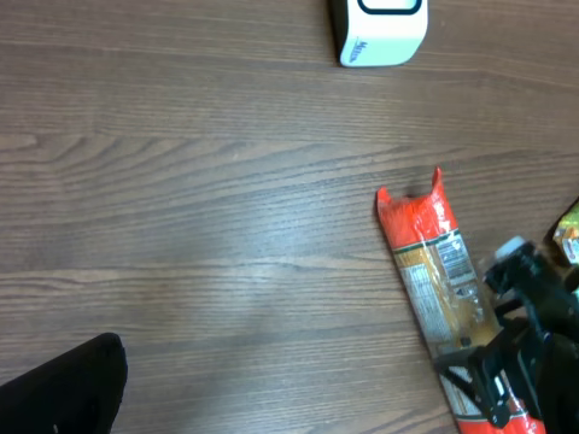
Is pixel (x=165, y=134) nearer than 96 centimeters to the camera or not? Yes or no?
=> Yes.
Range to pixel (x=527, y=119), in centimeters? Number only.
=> 47
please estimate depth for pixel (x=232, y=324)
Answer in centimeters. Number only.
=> 38
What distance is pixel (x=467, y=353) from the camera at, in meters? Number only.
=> 0.31
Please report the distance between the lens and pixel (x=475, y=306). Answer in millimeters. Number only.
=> 383
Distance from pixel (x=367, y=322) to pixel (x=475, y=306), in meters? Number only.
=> 0.11
